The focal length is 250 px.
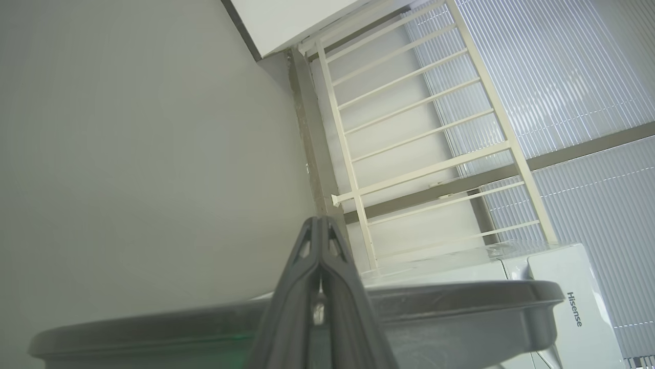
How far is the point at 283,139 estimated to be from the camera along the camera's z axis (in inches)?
47.06

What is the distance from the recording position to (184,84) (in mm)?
779

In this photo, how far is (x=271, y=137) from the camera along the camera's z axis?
3.635ft

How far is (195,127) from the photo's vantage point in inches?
30.13

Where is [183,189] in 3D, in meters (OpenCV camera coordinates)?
(-0.382, 0.028, 0.665)

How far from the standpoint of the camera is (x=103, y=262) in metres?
0.47

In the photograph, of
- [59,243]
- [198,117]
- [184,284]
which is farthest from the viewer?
[198,117]

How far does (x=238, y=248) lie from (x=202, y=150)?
0.32m

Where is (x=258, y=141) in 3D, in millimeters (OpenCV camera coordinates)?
(-274, -151, 1016)

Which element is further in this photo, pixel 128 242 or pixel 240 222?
pixel 240 222

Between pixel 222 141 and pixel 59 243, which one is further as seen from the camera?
pixel 222 141

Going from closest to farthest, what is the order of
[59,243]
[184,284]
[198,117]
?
[59,243]
[184,284]
[198,117]

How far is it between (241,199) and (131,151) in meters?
0.34

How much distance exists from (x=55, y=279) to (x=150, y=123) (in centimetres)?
40.1

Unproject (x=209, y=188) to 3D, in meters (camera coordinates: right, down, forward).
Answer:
(-0.347, 0.028, 0.738)

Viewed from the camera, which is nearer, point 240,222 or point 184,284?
point 184,284

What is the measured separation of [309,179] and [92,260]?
2.997 feet

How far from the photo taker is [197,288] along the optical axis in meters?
0.62

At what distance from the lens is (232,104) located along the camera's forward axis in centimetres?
95.1

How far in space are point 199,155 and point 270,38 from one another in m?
0.76

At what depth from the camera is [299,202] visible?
3.716 feet

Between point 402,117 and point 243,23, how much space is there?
2.921 feet

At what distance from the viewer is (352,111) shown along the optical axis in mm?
1399
